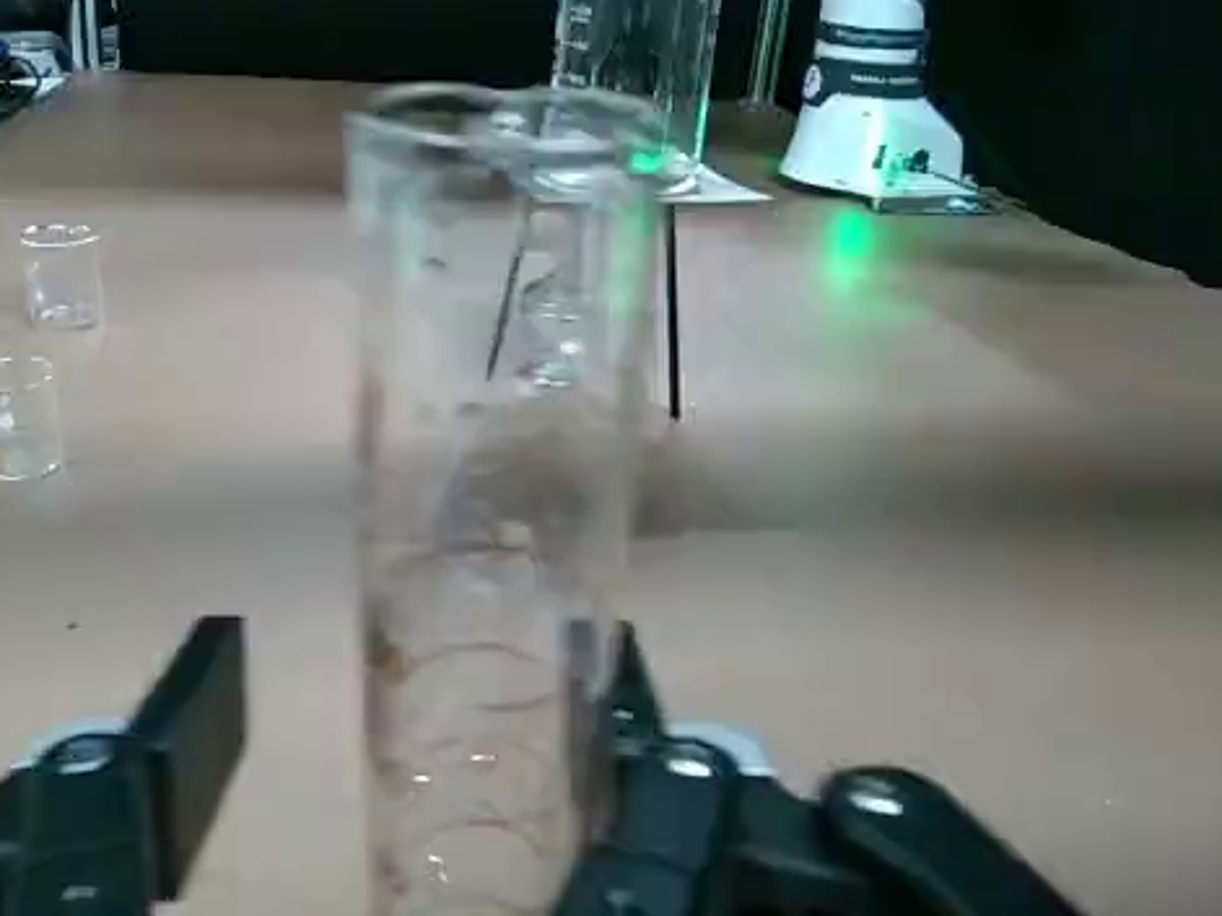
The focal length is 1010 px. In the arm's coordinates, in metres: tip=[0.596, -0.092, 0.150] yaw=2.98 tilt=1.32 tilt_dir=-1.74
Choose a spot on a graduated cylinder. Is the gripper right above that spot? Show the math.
Graduated cylinder: at (494, 369)
Going straight down, the gripper lands at: (418, 659)
Offset right in the picture: about 0.009 m
Offset up in the picture: about -0.018 m, ignoring height (the point only appears above the landing spot because of the viewpoint)
Picture right, in the arm's axes = (cos(yaw), sin(yaw)) = (cos(2.98), sin(2.98)) = (-0.987, 0.161)
Picture up, in the arm's axes = (-sin(yaw), cos(yaw)) = (-0.161, -0.987)
Move = offset right * picture right + offset up * picture up = 0.009 * (-0.987, 0.161) + (-0.018) * (-0.161, -0.987) = (-0.006, 0.019) m
New position = tip + move = (0.596, -0.092) + (-0.006, 0.019) = (0.590, -0.073) m
Length of the move = sqrt((-0.006)^2 + 0.019^2) = 0.01992 m
Lined up (within 0.02 m)? 0.01992 < 0.02, so yes
